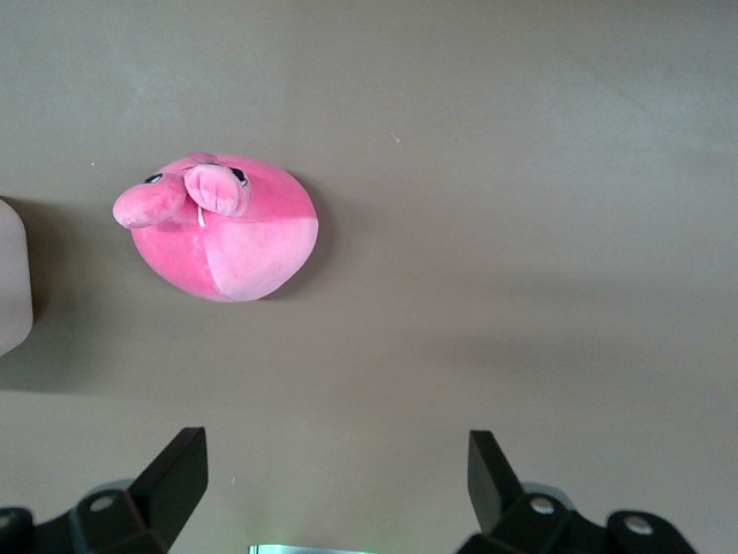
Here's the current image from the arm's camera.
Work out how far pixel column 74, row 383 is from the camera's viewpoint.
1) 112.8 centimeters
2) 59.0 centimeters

2

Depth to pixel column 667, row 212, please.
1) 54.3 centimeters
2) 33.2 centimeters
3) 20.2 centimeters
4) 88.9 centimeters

1

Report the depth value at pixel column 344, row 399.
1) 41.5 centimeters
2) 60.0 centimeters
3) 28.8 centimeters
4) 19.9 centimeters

2

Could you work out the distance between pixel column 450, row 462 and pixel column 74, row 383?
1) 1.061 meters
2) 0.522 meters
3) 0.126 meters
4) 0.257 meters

2

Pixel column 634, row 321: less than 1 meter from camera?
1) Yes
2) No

1

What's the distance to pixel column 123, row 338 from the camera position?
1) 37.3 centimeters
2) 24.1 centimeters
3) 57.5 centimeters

3

